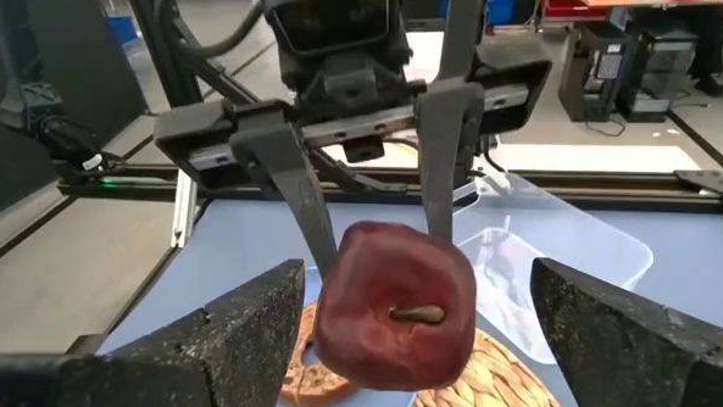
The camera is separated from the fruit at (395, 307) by 128 mm.
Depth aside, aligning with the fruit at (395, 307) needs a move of 5 mm to the left and 21 mm down.
